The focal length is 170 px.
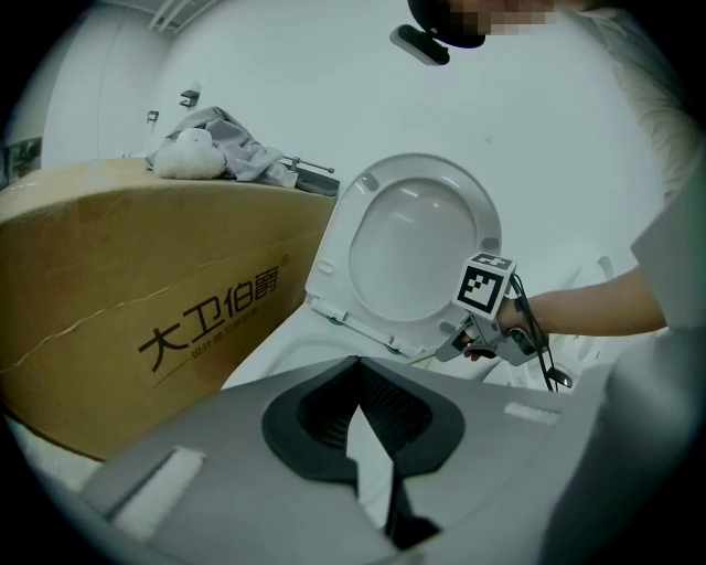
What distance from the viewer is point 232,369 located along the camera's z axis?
350mm

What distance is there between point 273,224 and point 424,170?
1.018 feet

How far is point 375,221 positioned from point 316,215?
8.45 inches

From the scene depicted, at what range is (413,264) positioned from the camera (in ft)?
1.07

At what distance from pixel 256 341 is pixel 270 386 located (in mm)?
456

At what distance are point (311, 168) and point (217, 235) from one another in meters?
0.45

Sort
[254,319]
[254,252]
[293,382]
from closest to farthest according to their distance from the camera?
[293,382], [254,252], [254,319]

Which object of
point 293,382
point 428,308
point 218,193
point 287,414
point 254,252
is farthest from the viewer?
point 428,308

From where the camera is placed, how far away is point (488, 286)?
18.1cm

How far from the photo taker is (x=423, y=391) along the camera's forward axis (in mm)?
65

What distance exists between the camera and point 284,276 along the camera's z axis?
0.44 meters

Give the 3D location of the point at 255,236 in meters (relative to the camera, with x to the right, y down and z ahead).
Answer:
(-0.187, -0.081, 0.278)

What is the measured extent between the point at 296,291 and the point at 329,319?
216 millimetres

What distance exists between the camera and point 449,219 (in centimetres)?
28.4

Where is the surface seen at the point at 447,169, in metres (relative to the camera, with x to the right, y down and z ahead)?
(0.170, -0.206, 0.254)

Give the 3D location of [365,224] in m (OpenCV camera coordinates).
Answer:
(0.020, -0.110, 0.321)

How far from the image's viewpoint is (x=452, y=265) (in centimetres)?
30.2

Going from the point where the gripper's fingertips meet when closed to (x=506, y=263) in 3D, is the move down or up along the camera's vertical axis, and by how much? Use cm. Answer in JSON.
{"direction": "up", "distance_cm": 7.6}

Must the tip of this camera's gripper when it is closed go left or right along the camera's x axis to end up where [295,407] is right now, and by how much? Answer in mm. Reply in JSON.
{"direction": "left", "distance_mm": 32}

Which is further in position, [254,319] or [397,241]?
[254,319]

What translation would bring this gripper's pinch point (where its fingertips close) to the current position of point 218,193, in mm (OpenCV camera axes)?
(-184, -165, 55)

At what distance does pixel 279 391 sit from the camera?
0.06 meters

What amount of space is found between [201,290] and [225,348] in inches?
6.93

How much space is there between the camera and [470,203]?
25.9 cm

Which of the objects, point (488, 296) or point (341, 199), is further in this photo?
point (341, 199)

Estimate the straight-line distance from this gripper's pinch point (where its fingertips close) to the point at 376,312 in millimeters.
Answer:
243
